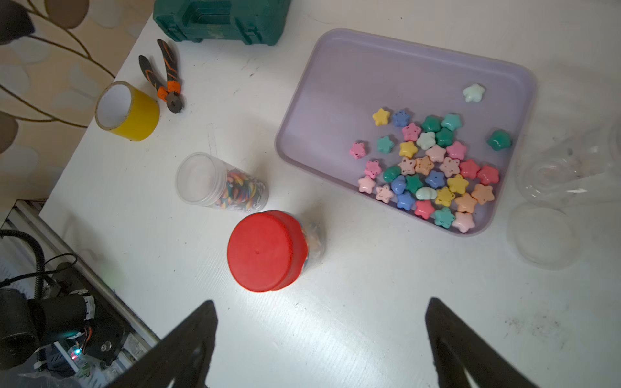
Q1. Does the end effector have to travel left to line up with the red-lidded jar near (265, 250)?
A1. Yep

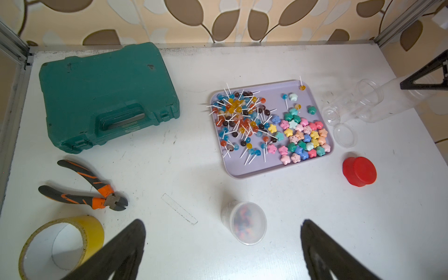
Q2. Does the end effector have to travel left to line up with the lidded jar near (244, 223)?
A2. Nope

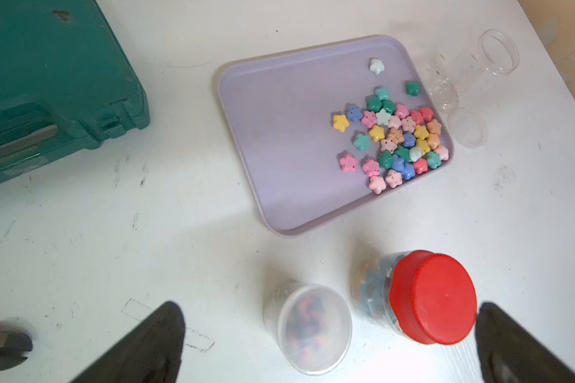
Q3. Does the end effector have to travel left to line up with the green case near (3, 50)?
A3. Yep

